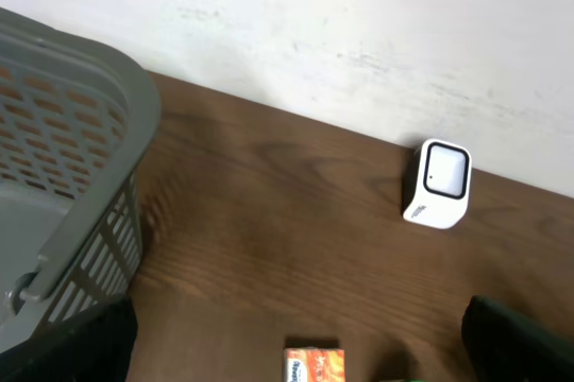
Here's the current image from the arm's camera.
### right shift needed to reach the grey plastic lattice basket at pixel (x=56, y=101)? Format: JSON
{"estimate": false}

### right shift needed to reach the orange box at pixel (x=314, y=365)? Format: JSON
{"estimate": true}

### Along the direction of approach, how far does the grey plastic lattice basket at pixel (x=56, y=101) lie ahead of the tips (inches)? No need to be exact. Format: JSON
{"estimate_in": 9}

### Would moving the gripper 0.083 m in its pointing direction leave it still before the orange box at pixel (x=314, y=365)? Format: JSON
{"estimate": true}

